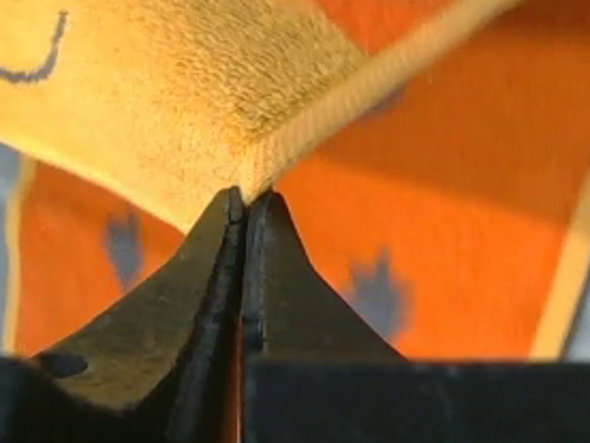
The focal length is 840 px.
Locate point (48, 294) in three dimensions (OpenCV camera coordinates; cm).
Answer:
(-11.6, 3.3, 40.2)

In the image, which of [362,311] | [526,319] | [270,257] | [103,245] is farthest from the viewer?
[103,245]

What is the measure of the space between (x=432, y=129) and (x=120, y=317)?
7.95 inches

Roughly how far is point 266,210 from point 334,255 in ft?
0.58

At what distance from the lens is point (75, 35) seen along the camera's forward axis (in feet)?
0.58

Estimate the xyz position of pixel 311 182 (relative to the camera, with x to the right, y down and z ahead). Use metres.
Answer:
(0.006, -0.014, 0.304)

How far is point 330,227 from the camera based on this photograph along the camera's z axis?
0.30m

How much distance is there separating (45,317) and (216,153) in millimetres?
281

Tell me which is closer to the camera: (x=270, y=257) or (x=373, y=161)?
(x=270, y=257)

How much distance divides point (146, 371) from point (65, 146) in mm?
120

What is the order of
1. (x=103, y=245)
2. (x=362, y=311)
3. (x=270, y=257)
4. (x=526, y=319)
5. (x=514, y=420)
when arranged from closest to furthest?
(x=514, y=420), (x=270, y=257), (x=526, y=319), (x=362, y=311), (x=103, y=245)

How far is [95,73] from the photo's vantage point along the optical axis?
172 millimetres

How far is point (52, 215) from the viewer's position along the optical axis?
1.280 feet

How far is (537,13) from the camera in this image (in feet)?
0.83

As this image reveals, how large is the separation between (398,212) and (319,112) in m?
0.15

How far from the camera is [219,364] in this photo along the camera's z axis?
3.04 inches

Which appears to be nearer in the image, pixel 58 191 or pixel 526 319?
pixel 526 319

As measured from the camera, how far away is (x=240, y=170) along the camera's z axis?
147 millimetres

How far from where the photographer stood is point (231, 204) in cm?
13.3

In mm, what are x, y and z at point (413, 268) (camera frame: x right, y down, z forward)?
(40, 15, 292)

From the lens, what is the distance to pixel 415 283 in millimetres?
293

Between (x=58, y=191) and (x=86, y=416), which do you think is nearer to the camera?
(x=86, y=416)

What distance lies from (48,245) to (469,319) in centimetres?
20.6
